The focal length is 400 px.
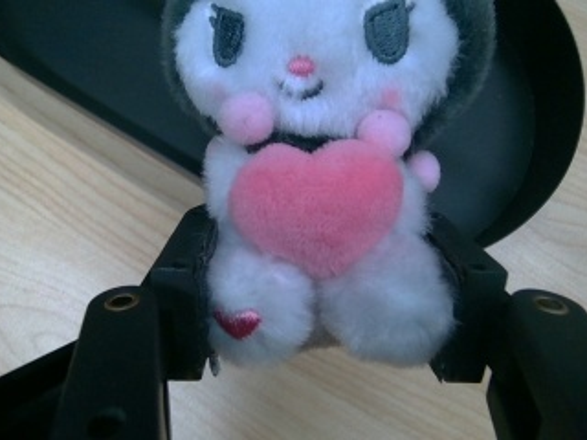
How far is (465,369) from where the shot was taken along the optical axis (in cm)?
7.8

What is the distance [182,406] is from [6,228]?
0.111m

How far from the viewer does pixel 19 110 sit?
0.183 metres

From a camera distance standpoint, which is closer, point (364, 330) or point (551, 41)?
point (364, 330)

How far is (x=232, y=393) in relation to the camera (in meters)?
0.165

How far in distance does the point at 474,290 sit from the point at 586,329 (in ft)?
0.055

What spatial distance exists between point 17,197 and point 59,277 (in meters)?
0.043

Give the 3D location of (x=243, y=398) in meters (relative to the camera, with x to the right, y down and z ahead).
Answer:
(-0.021, 0.075, 0.165)

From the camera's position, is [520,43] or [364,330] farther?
[520,43]

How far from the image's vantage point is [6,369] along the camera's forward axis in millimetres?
162

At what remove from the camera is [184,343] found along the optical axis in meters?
0.074

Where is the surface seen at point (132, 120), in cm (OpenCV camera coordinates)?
(-7.5, -4.7, 18.2)

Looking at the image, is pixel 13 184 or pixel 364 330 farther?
pixel 13 184

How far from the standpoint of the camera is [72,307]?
0.168 metres

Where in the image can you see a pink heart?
(321, 184)

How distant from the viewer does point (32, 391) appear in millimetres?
62

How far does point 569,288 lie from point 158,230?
0.184m

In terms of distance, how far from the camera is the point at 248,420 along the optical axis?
6.44 inches
